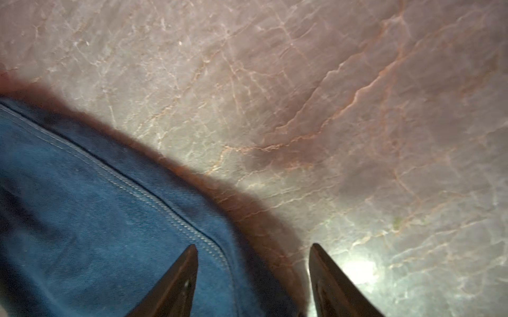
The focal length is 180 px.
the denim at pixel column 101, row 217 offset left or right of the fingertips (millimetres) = 137 left
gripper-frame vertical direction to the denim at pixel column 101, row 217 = down
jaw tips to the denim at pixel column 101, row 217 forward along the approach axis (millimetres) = 62
